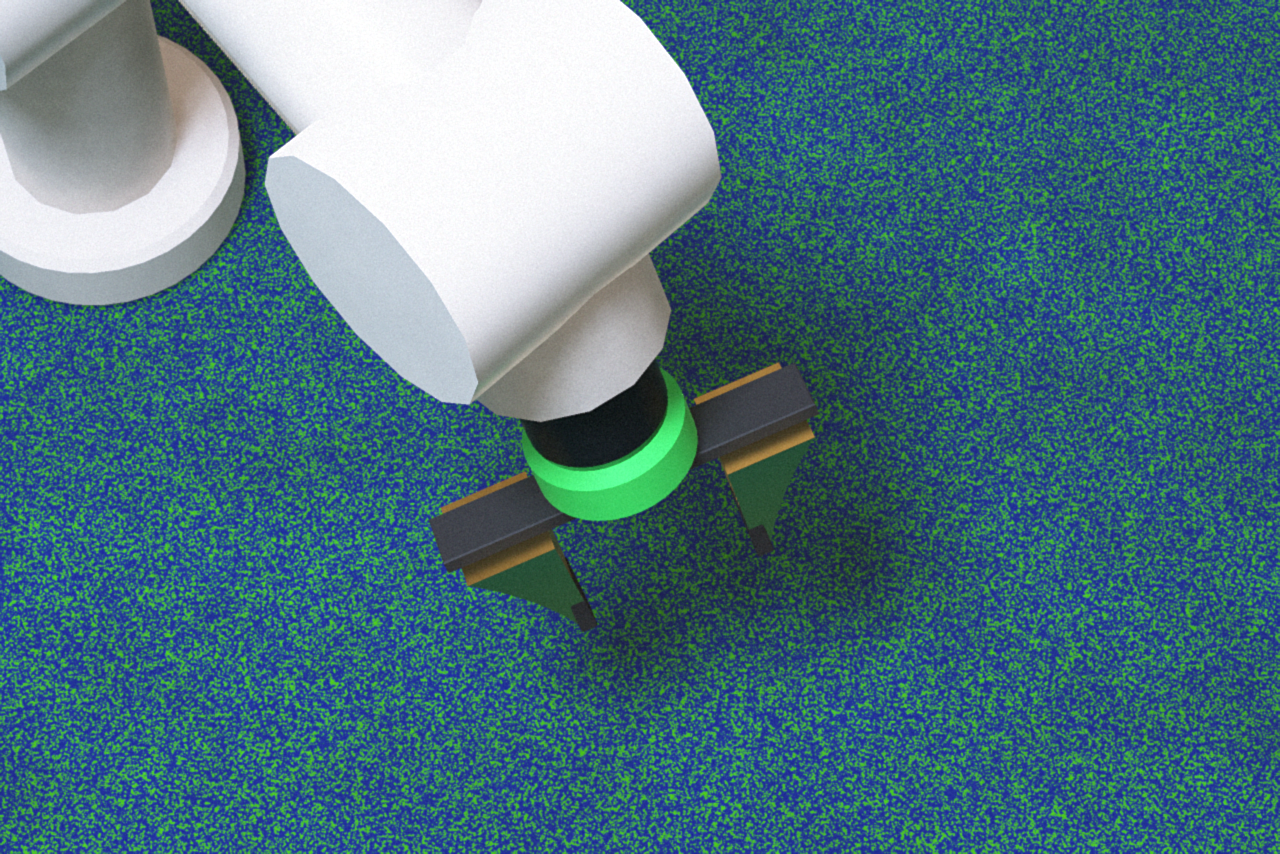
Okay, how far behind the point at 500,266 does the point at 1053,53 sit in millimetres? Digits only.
459

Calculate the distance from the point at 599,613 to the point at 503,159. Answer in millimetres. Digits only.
367

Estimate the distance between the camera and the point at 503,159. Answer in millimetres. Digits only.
816

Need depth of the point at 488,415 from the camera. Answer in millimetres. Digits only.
1188

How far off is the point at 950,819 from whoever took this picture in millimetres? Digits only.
1117

